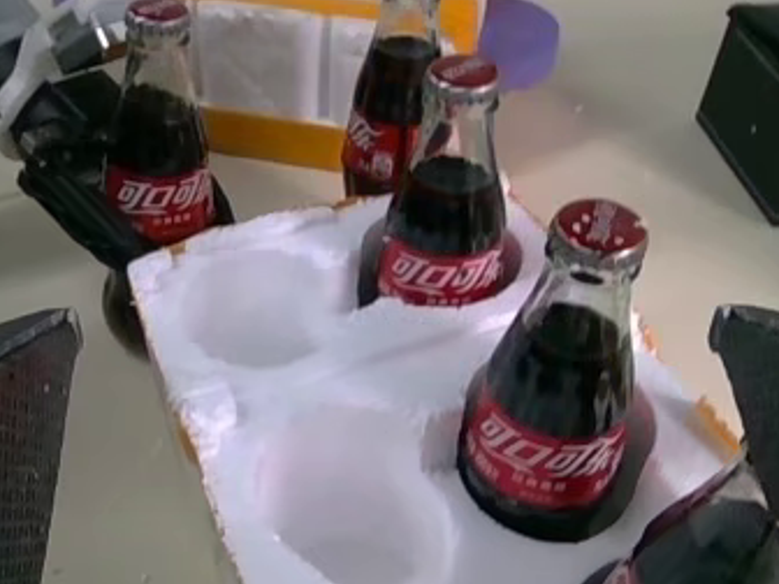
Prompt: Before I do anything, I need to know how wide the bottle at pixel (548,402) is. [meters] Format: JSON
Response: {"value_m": 0.045}

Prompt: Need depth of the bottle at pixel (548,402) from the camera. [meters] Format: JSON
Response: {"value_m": 0.282}

